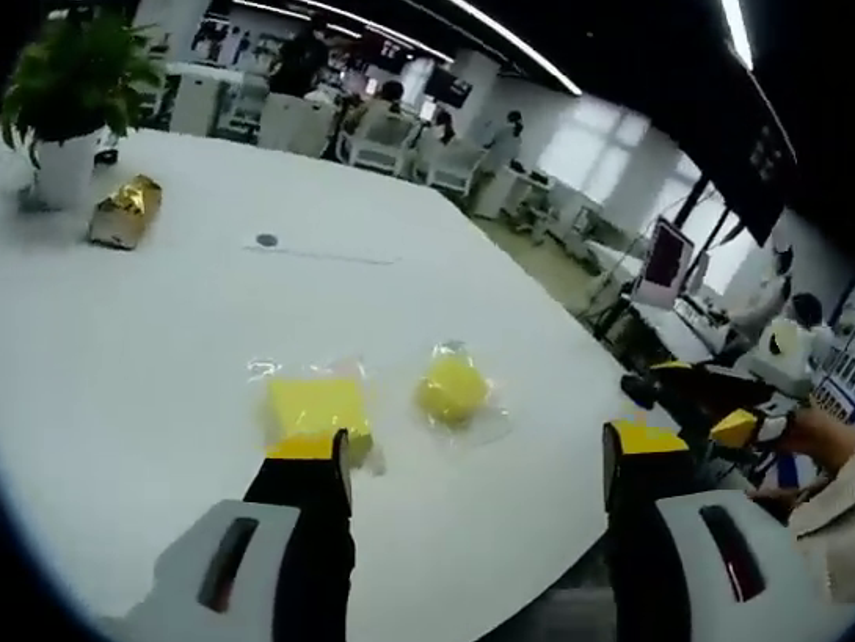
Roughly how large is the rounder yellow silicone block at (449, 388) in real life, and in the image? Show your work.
True span ≈ 7.3 cm
Endpoints: (430, 369), (474, 414)
Span in pixels = √((474 − 430)² + (414 − 369)²) = 63 px
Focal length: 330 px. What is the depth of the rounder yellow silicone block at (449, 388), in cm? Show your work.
Distance = focal length × true span / span in pixels = 330 × 7.3 / 63 = 38.2 cm
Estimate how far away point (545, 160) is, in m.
5.46
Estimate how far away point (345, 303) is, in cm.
45.9
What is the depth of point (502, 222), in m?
4.78
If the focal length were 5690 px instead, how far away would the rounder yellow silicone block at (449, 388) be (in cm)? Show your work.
Distance = focal length × true span / span in pixels = 5690 × 7.3 / 63 = 659.3 cm
